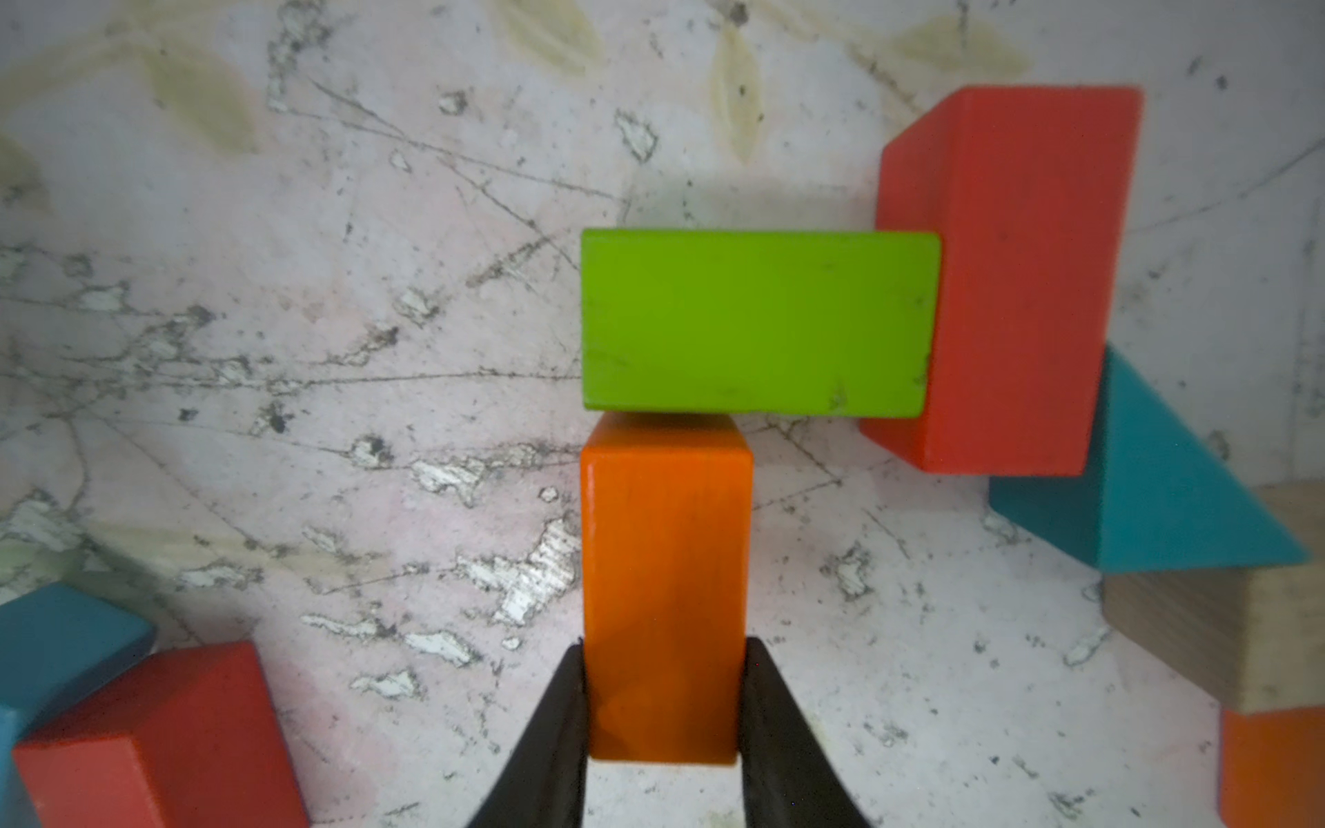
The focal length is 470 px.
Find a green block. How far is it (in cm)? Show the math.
Position in the image: (755, 321)
Edges: (582, 322), (935, 324)
Size in pixels = sqrt((935 - 582)^2 + (324 - 322)^2) = 353 px
Actual size: about 6.0 cm
Distance from the camera = focal length * actual size / size in pixels = 470 * 6.0 / 353 = 8.0 cm
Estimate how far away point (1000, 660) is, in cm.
12.2
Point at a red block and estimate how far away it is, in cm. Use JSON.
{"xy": [1017, 272], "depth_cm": 7.7}
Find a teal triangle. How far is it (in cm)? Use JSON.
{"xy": [1161, 488], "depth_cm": 8.2}
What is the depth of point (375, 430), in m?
0.116
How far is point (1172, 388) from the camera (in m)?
0.109
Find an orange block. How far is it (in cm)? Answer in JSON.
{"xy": [667, 544], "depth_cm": 8.2}
